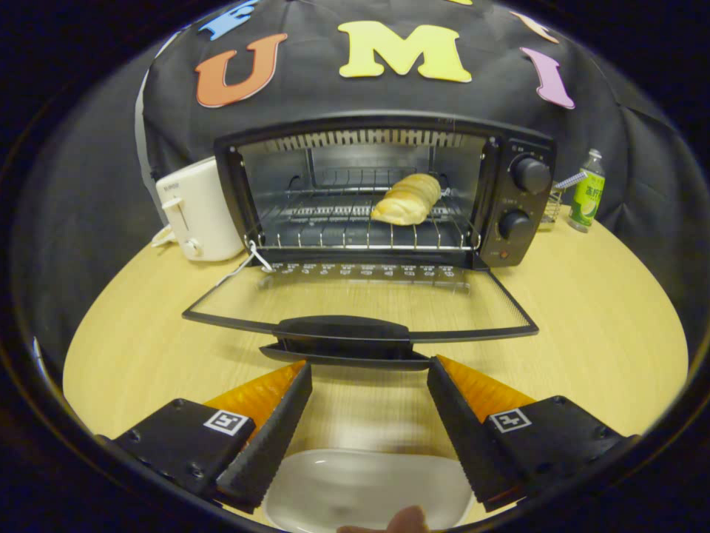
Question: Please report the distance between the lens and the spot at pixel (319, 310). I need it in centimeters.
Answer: 22.9 cm

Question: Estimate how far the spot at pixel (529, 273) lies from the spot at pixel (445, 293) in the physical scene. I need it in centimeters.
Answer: 12.3 cm

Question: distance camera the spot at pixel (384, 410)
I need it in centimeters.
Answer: 14.4 cm

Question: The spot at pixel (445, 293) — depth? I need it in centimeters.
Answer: 23.0 cm

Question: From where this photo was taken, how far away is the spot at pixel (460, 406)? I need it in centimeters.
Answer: 8.1 cm

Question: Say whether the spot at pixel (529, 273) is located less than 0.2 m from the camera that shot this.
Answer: no

